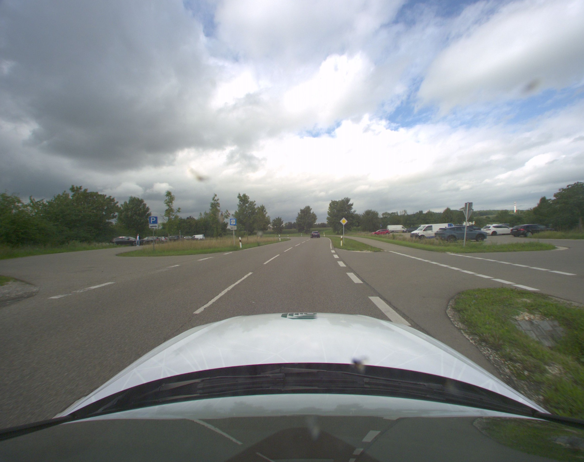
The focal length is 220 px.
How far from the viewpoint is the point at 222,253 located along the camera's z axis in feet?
48.8

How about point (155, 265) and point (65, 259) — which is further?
point (65, 259)

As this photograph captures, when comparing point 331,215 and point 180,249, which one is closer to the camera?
point 180,249

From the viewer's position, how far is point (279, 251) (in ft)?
52.6

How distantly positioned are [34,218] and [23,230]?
215 inches

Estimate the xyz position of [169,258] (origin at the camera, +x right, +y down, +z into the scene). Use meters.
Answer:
(-7.72, 1.70, 13.30)

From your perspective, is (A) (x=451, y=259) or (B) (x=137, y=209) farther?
(B) (x=137, y=209)

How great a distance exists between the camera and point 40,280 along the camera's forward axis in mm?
7027

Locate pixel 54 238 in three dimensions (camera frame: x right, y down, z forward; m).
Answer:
(-29.68, 1.05, 26.84)

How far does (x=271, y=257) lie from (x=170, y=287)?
640 cm

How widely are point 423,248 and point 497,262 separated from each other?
725 cm

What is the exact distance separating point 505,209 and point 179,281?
260ft

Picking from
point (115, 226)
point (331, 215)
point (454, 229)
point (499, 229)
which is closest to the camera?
point (454, 229)

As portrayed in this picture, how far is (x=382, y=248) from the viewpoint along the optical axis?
17360 millimetres

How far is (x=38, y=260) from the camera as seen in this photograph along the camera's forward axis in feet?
47.7

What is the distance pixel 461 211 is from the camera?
138 feet

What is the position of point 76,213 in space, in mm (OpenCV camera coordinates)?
(-32196, -2309, 32099)

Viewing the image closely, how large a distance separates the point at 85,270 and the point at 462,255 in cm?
1765

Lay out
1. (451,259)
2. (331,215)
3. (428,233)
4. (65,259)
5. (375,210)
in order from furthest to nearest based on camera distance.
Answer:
(375,210) → (331,215) → (428,233) → (65,259) → (451,259)

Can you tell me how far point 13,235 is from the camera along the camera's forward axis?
20.5 m

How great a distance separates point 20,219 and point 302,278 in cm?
3053

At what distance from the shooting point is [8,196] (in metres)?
22.3

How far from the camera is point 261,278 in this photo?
6.89m
